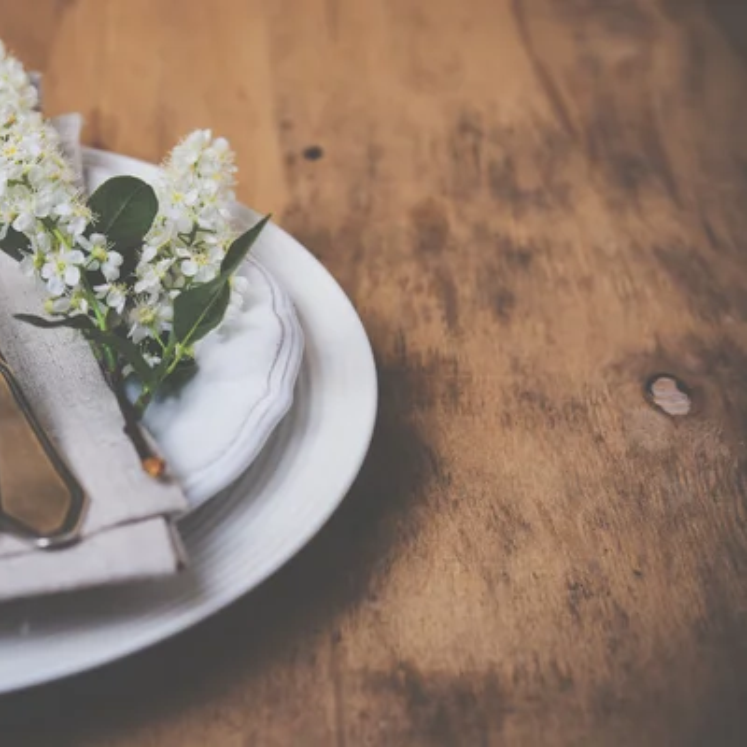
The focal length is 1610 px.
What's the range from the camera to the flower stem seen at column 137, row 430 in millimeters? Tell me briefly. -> It's 498 millimeters away.
